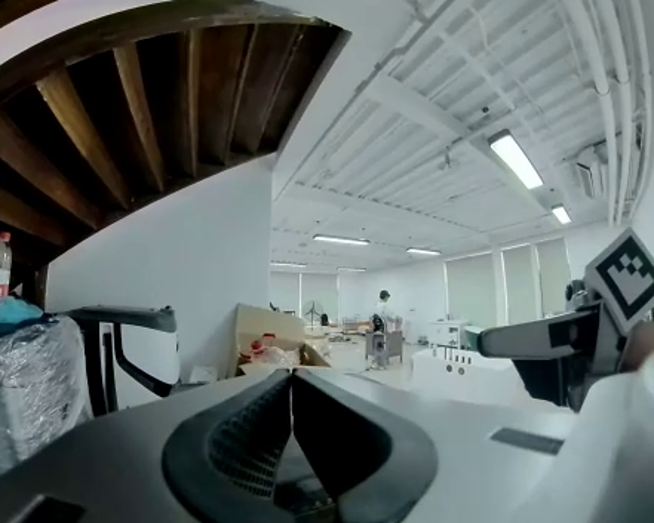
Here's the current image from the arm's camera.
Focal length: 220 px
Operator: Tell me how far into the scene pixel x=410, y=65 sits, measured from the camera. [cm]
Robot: ~118.2 cm
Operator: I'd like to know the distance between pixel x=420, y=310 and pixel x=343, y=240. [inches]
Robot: ~127.1 in
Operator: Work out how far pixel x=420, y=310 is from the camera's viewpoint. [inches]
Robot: ~232.5 in
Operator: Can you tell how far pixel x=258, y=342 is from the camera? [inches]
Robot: ~44.0 in
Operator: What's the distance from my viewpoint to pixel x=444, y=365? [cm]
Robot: ~293.5 cm
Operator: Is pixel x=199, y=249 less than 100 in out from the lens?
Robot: yes
